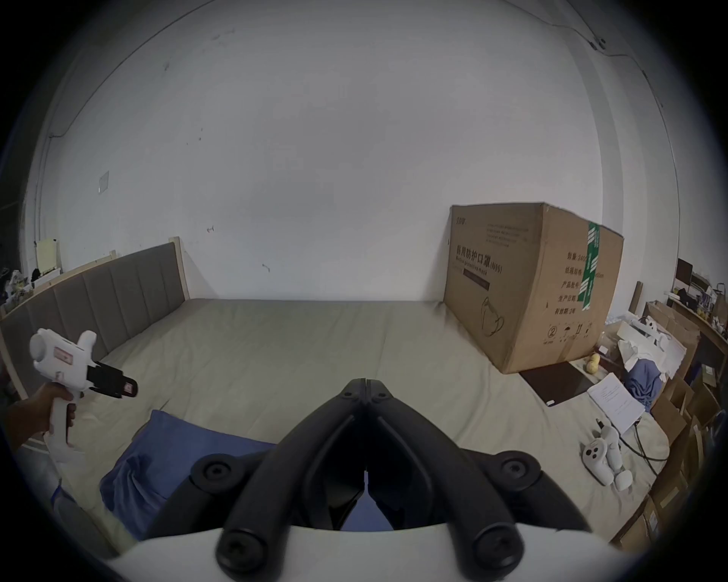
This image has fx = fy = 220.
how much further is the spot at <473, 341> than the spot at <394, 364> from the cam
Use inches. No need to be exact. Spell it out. four inches
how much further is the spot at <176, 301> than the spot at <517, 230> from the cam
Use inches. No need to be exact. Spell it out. eighteen inches
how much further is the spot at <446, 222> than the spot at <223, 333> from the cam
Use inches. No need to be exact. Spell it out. ten inches
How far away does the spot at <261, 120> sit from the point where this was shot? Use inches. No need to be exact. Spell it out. thirty inches
